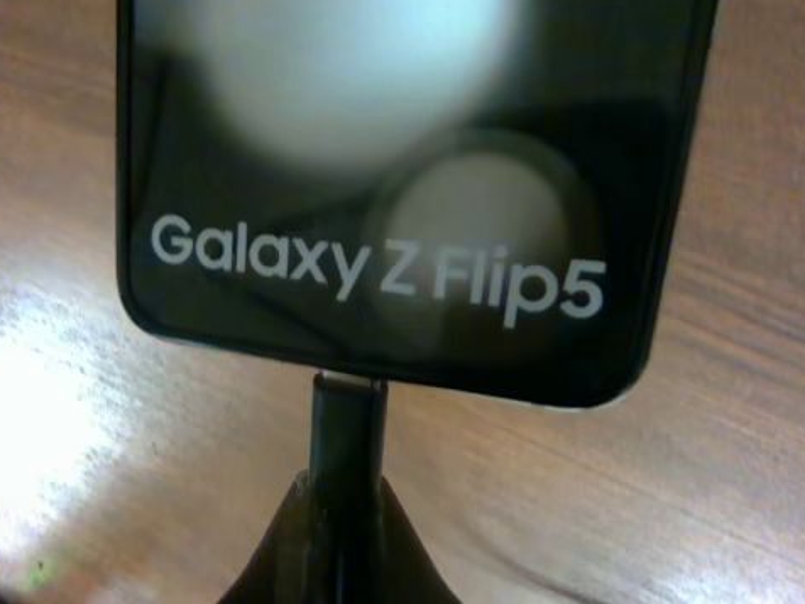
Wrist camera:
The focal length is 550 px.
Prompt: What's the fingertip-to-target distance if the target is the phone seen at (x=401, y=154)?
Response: I'd put it at 6.0 centimetres.

